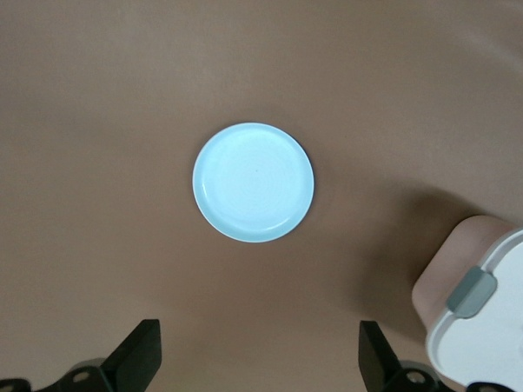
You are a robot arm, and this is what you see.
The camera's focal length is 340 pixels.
would 20 cm of forward travel leave the gripper short of the light blue plate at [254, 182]
Answer:
yes
Could you estimate how far the lid at [495, 336] is from the fingertips of the gripper?
Answer:
40.7 cm
What left-right shift would put the TCP in line with the light blue plate?
Answer:
3.2 cm to the left
wrist view, fingers at the light blue plate, up or down?
Answer:
up
